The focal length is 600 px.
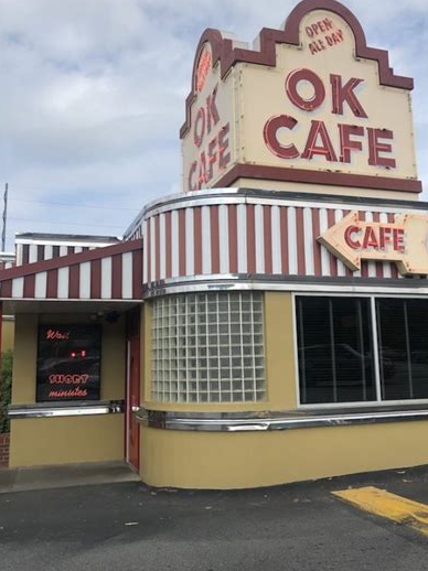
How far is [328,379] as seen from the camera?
26.8 feet

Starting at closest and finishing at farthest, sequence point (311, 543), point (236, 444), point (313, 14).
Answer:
point (311, 543), point (236, 444), point (313, 14)

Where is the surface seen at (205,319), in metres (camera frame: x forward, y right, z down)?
(7.97, -0.11, 0.44)

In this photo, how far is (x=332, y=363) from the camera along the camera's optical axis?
8.19m

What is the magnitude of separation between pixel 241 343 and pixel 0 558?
147 inches

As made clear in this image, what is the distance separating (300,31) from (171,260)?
4509mm

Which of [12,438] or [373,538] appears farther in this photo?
[12,438]

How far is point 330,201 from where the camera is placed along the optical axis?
845 cm

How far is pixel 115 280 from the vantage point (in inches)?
338

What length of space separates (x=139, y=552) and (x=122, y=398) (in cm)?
518

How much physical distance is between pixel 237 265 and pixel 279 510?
3.07 metres

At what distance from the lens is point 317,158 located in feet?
31.1

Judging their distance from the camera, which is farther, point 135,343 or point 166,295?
point 135,343

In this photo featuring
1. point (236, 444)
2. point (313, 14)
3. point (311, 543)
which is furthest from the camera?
point (313, 14)

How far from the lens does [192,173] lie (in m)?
11.5

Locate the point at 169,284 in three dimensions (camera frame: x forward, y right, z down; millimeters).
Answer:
(8116, -603, -9)

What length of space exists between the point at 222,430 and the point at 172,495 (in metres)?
0.99

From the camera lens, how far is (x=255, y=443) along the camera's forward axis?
25.2 feet

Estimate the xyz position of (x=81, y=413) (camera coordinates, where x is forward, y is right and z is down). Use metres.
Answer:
(10.29, -2.26, 2.18)

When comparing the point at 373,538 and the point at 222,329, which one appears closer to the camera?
the point at 373,538

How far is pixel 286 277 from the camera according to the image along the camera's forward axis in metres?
8.07

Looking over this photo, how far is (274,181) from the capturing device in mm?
9174

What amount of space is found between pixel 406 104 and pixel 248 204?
404 cm
